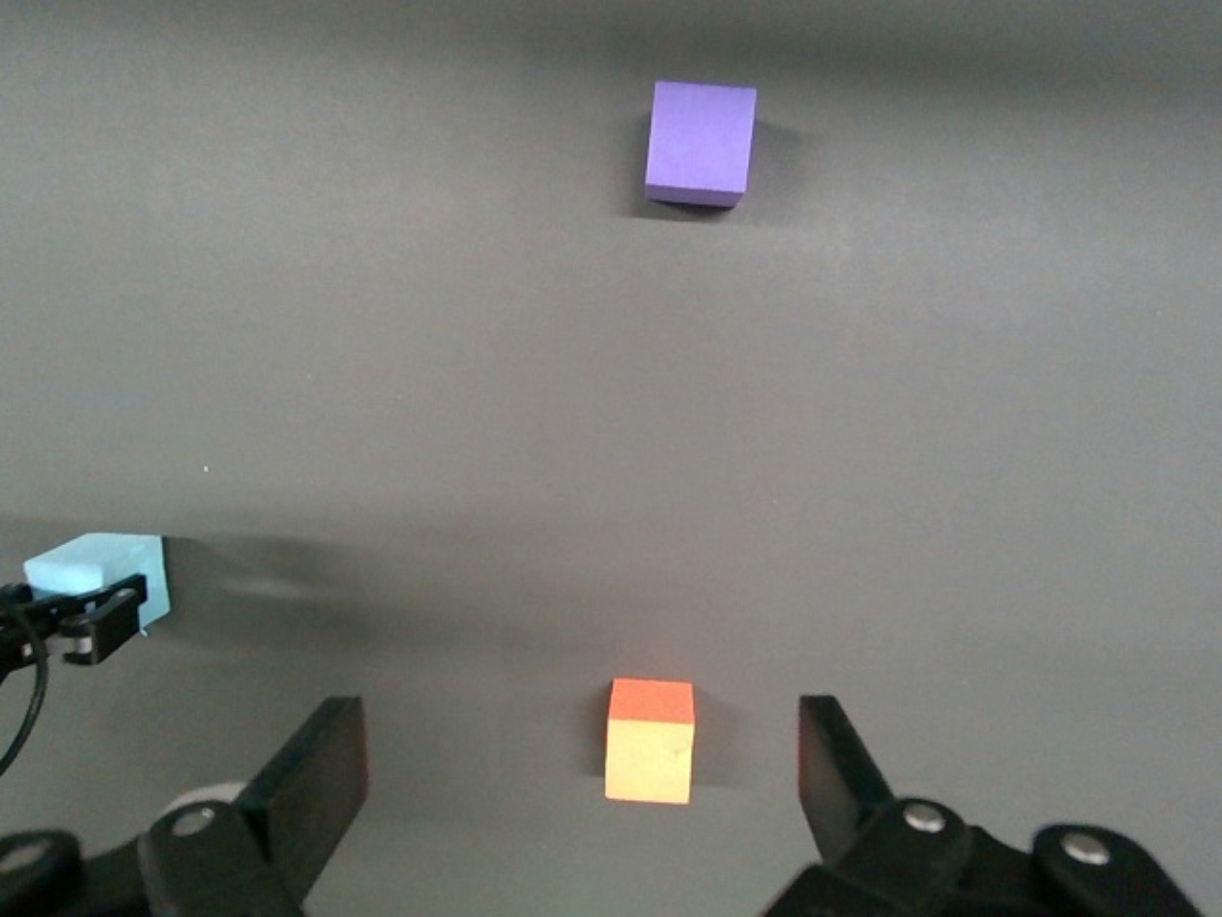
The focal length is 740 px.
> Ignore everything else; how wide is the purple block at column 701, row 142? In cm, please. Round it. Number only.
6
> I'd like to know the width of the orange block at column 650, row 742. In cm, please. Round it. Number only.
6
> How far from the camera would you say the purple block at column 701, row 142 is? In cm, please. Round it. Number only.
44
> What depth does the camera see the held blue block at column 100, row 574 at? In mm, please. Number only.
500
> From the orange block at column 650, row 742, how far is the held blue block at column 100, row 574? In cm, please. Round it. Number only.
39
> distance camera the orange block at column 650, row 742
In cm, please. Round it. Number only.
51
